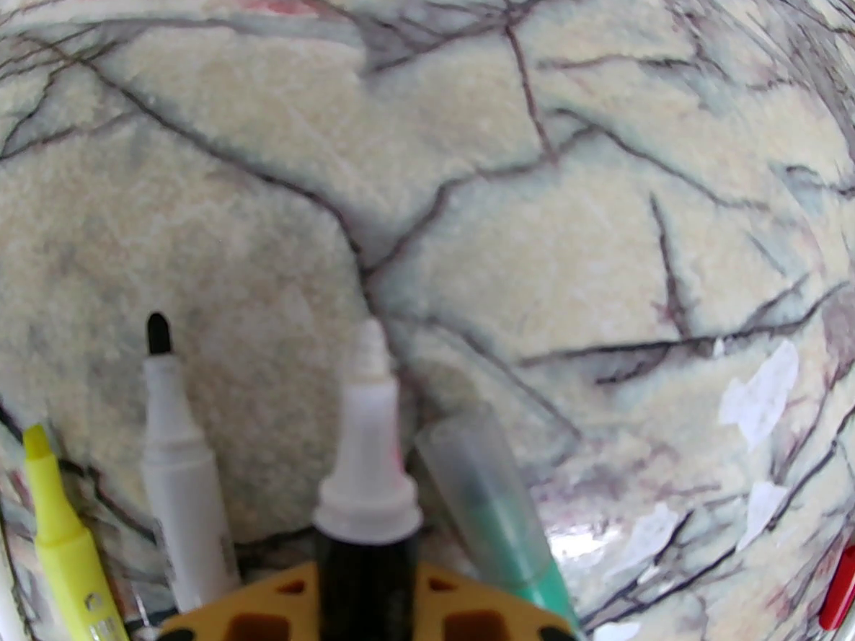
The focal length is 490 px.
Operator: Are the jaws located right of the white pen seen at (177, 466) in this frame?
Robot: Yes.
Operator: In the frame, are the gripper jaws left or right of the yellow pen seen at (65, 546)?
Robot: Right.
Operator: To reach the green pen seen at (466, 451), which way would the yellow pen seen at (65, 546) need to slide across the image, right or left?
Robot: Right.
